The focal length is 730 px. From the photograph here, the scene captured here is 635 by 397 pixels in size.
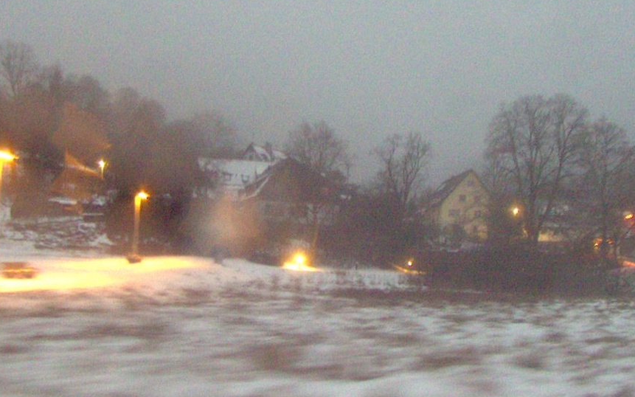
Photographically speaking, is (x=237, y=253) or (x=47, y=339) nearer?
(x=47, y=339)

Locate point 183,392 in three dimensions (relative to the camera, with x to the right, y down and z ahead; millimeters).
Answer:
(-1358, 1882, 7165)

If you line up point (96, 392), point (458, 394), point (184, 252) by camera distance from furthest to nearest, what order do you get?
point (184, 252) → point (458, 394) → point (96, 392)

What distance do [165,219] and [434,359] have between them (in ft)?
202

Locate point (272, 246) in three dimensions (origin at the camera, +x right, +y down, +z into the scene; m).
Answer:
(-4.35, 4.43, 70.00)

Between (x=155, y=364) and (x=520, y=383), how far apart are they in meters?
4.50

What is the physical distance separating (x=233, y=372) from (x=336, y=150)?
66.1 meters

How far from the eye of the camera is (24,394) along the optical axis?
6982 millimetres

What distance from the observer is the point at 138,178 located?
241ft

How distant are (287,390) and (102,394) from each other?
1909mm

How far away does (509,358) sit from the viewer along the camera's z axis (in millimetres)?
11107

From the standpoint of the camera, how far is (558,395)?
28.5 ft

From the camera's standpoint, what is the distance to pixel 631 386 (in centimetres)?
965

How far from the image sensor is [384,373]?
908cm

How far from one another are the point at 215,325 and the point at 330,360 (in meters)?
6.28

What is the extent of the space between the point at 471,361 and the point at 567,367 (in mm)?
1444

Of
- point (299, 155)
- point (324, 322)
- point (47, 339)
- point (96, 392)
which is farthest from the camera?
point (299, 155)

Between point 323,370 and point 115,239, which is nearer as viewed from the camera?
point 323,370

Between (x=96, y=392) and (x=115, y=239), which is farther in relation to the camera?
(x=115, y=239)

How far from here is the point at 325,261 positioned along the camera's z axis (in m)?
78.4

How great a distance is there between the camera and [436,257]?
226 feet

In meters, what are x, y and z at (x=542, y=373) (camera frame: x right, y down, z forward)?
(3.02, 2.28, 10.00)

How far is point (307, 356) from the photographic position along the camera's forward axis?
10607 millimetres
